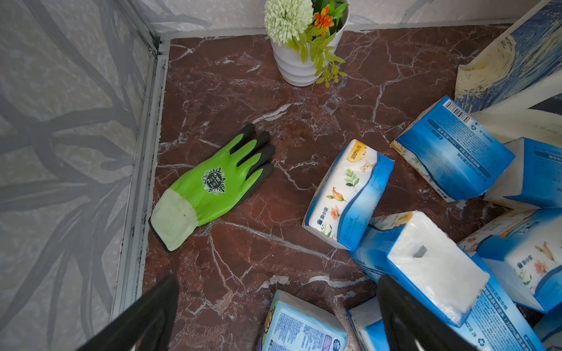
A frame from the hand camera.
Query: how wide the green work glove is? Answer in a sentence.
Result: I'd say 9.2 cm.
Query: How long is the green work glove physically? Answer in a sentence.
Result: I'd put the green work glove at 23.0 cm.
Query: Looking at this photo, what's the depth of the tissue pack seen at (445, 145)? Tell me briefly.
Result: About 29.4 cm from the camera.
